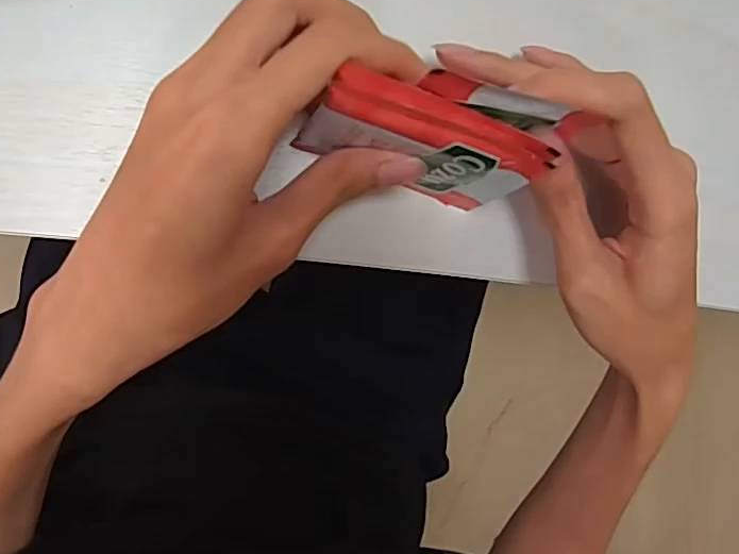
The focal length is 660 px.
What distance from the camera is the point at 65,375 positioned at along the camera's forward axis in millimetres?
201

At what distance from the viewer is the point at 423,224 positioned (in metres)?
0.262

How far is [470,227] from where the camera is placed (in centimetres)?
26.9

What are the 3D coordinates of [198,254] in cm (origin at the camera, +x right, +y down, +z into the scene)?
(-5.0, -0.7, 18.7)

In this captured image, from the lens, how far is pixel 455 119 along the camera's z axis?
0.198 meters

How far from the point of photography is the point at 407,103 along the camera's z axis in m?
0.194

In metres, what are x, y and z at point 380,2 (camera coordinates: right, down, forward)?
(0.008, -0.111, 0.250)

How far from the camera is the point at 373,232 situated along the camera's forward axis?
255 mm

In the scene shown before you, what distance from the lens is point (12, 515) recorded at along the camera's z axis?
0.851 ft

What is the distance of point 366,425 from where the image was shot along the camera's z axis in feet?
1.591

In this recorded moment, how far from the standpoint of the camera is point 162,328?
0.198 metres

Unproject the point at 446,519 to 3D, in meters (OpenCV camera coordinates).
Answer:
(0.151, 0.436, 1.131)
